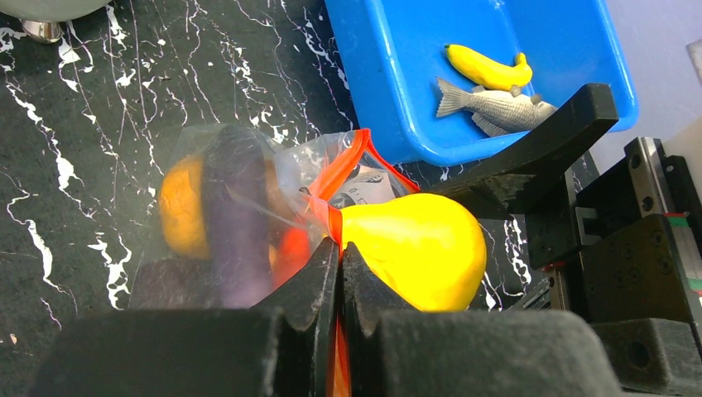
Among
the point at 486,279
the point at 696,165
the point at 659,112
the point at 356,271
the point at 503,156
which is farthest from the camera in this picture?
the point at 659,112

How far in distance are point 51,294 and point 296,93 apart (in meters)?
0.29

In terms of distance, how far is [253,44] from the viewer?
394 mm

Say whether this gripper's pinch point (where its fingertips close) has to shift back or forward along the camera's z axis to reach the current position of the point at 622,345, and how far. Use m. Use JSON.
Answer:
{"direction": "back", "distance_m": 0.027}

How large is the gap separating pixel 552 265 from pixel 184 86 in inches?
13.79

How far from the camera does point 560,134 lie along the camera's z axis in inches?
6.56

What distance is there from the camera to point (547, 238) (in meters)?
0.20

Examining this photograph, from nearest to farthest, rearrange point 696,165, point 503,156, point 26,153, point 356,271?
point 356,271, point 696,165, point 503,156, point 26,153

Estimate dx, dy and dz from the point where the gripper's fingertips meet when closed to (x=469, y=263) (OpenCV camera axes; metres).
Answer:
(0.065, 0.012, 0.032)

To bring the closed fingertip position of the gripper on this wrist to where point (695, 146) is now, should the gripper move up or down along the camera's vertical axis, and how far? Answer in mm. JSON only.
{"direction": "up", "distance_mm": 40}

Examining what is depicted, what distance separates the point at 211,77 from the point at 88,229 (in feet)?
0.60

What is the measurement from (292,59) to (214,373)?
42.3 cm

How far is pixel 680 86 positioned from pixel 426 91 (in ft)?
1.29

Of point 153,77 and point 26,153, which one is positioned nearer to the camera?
point 26,153

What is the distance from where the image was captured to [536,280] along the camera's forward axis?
50.9cm

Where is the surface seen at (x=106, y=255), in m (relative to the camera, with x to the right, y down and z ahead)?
(-0.202, 0.045, 0.300)

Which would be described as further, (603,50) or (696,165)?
(603,50)

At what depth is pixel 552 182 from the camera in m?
0.19

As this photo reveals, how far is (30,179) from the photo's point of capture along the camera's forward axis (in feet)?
0.94

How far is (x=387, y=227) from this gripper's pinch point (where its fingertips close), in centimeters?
3.4

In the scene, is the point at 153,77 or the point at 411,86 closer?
the point at 153,77

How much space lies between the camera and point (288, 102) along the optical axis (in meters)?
0.40

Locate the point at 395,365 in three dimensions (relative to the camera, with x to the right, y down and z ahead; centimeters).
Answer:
(0.4, 1.4, 3.0)

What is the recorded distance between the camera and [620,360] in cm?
12.2

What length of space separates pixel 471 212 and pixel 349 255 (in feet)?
0.43

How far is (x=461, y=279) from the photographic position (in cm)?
17.9

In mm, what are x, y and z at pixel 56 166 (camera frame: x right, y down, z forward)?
(-242, -30, 297)
